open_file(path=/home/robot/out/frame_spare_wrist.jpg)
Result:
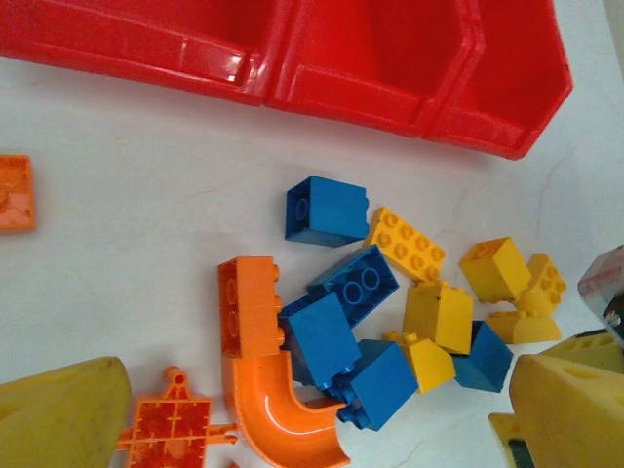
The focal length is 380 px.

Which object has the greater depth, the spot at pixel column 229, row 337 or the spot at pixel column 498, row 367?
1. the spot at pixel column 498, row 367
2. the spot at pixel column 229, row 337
1.
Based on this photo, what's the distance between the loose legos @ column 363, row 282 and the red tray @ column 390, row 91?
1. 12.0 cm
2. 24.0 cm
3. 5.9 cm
1.
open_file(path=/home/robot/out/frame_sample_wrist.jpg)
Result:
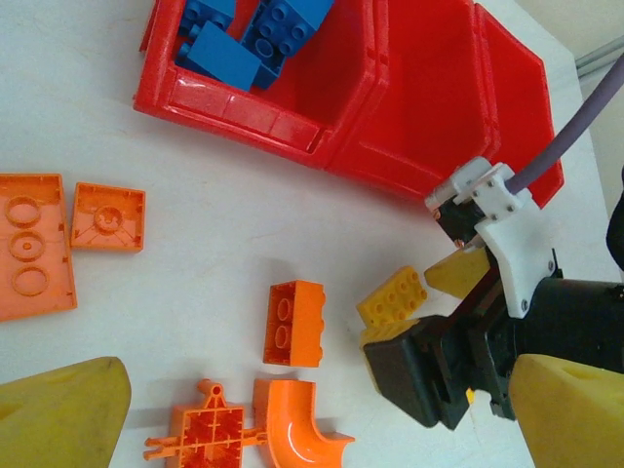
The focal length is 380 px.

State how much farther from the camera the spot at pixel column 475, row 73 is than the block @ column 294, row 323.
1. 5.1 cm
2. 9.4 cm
2.
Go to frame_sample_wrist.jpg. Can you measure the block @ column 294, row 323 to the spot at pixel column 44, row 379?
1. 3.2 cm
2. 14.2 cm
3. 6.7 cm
2.
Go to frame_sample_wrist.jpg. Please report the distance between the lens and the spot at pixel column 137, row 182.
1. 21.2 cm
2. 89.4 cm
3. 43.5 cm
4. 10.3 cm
1.
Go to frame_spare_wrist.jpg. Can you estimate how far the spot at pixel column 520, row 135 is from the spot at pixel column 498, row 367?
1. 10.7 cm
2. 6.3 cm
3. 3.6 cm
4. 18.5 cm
4.
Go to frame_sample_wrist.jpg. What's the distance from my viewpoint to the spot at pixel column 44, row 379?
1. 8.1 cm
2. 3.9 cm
1.
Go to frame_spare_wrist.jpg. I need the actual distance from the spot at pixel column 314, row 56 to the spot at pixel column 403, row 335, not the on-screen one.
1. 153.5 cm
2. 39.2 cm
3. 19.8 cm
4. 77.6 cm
3.
